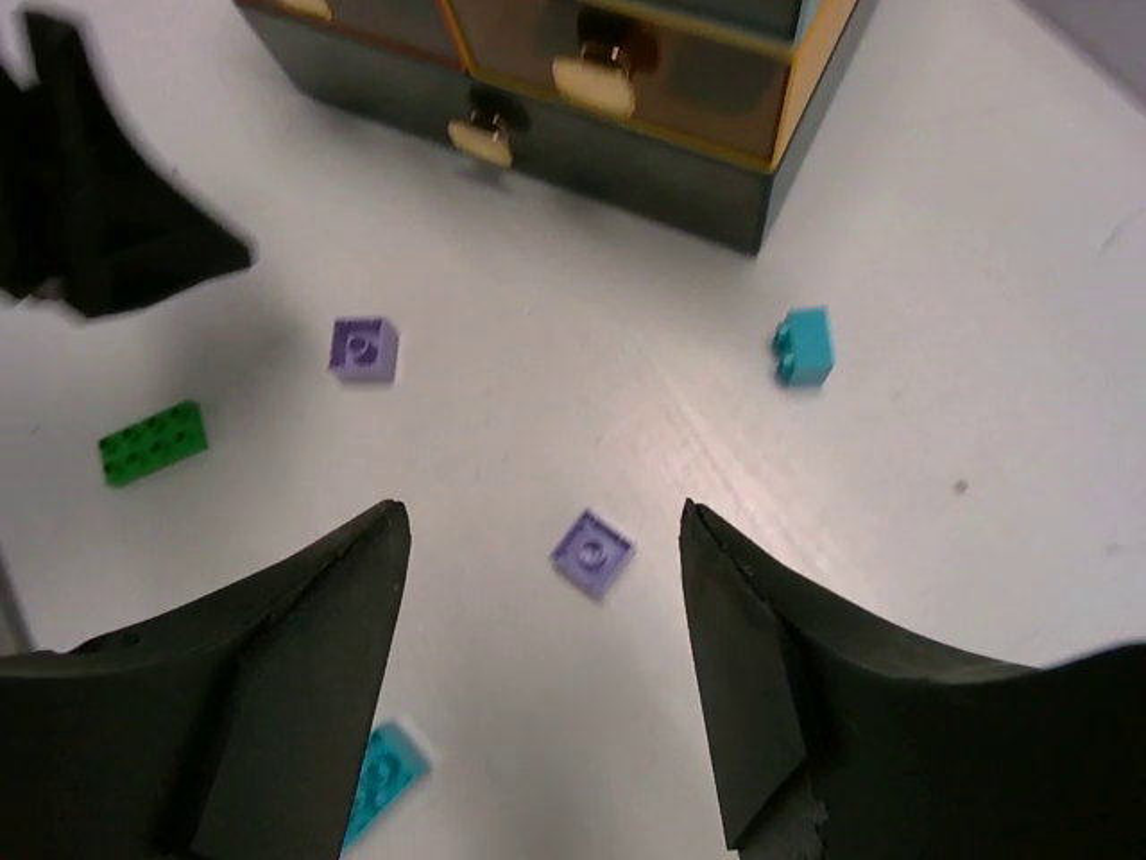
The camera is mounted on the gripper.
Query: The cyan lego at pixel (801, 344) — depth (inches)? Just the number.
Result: 13.9
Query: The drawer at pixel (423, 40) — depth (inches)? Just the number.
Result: 13.7
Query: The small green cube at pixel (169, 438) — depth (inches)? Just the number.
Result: 16.5
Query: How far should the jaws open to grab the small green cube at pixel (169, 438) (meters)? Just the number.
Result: 0.033
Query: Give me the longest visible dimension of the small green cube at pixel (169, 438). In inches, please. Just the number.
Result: 2.5
